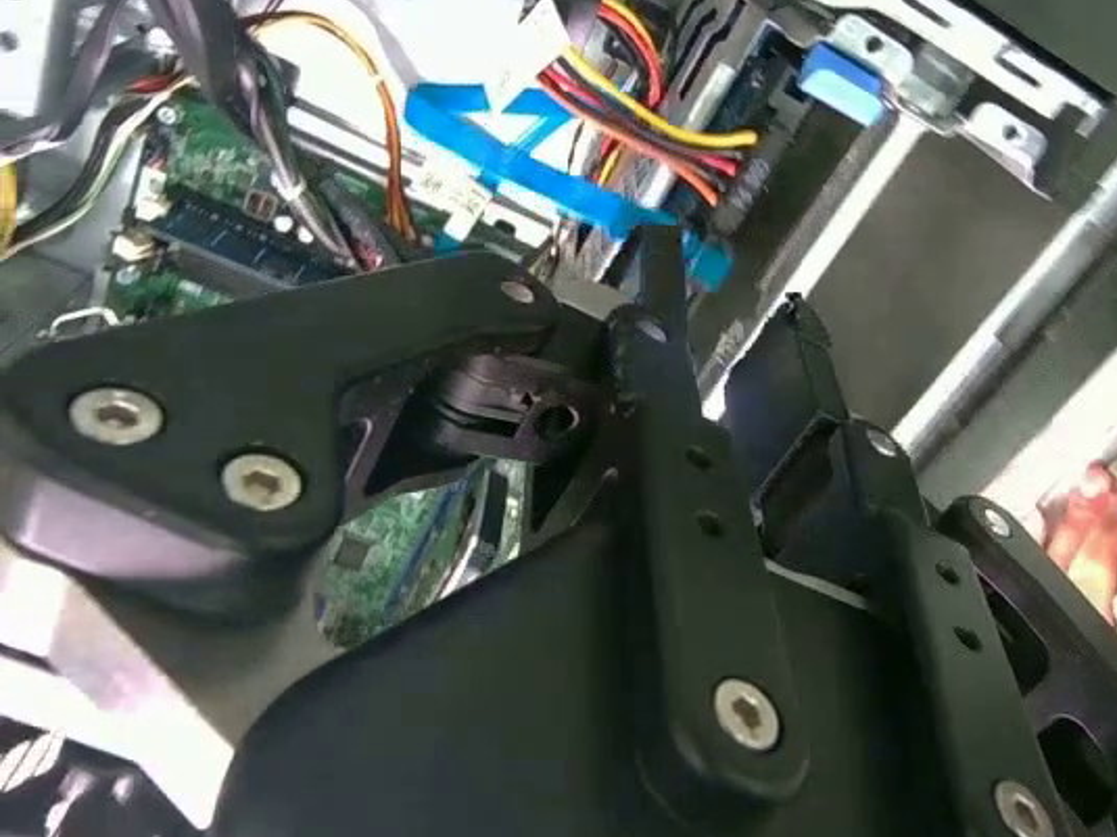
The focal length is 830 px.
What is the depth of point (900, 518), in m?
0.099
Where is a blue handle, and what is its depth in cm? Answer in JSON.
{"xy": [852, 80], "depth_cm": 16.0}
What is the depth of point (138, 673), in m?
0.061
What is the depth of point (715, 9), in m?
0.220
